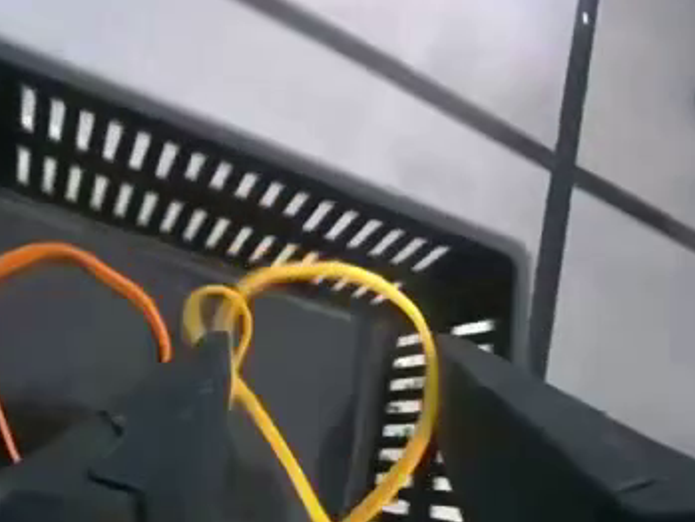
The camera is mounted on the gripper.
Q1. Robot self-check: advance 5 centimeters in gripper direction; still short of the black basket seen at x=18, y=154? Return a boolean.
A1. True

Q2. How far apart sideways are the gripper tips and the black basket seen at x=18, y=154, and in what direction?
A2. Roughly 8.0 centimeters to the left.

